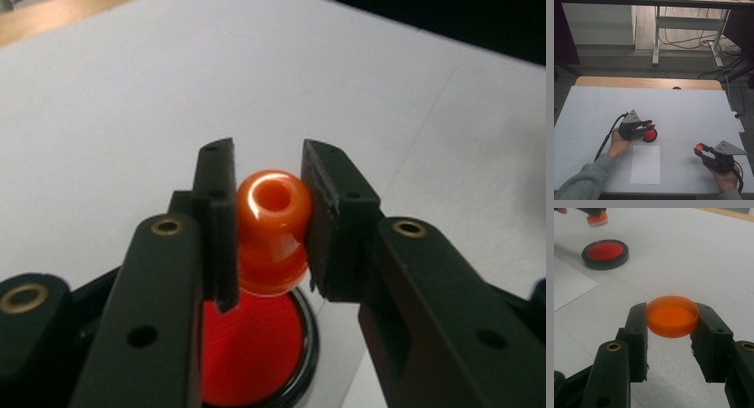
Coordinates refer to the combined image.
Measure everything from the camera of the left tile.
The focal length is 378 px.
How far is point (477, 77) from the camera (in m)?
0.341
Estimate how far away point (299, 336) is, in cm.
13.9
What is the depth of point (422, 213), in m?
0.210
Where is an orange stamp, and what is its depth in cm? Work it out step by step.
Position in the image: (272, 228)
Edge pixels: (273, 171), (273, 295)
Size in the image = 295 - 171 = 124 px
Actual size ≈ 3.3 cm
Depth = focal length · actual size / size in the image = 378 · 3.3 / 124 = 10.1 cm
